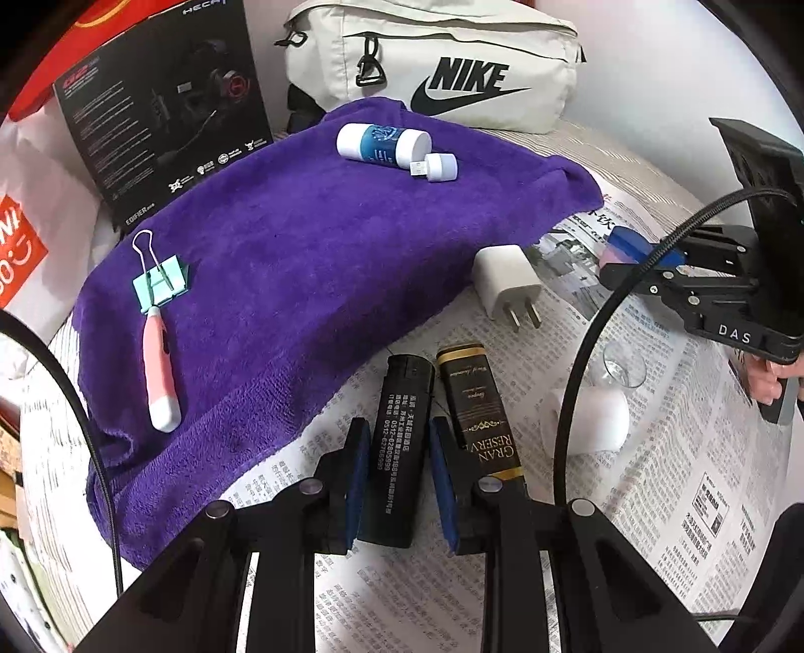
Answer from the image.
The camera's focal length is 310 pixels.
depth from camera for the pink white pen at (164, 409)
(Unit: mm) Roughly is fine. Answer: 119
